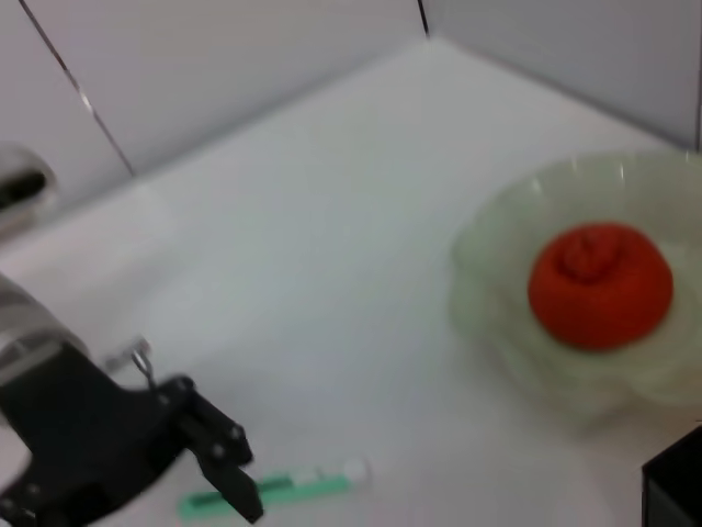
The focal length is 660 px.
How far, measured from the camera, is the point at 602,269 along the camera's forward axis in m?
0.414

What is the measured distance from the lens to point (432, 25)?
2.725 feet

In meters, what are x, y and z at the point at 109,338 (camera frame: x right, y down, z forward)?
(-0.221, 0.065, 0.593)

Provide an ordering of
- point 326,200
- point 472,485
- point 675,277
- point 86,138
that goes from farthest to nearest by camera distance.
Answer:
point 86,138 → point 326,200 → point 675,277 → point 472,485

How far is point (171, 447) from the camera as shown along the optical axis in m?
0.312

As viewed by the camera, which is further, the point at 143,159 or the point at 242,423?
the point at 143,159

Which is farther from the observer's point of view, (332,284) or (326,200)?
(326,200)

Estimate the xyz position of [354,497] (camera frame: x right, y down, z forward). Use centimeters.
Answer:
(-0.2, 14.3, 41.0)

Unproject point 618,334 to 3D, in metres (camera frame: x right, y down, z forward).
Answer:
(0.158, 0.042, 0.408)

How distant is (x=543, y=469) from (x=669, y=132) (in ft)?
1.094

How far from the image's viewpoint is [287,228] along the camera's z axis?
25.10 inches

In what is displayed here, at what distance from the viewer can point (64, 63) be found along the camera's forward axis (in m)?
0.710

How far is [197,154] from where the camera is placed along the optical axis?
803mm

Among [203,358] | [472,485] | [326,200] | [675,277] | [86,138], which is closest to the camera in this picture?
[472,485]

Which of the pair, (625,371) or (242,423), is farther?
(242,423)

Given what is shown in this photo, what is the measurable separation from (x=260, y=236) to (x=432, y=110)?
23.8 cm

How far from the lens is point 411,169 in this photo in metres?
0.651

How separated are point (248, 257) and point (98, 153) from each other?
0.279 m

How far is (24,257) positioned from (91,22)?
0.866ft

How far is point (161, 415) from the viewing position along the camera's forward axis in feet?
0.997

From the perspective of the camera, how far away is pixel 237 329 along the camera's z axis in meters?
0.552

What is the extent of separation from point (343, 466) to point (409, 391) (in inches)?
2.67

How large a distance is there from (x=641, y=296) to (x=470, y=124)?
0.324 meters
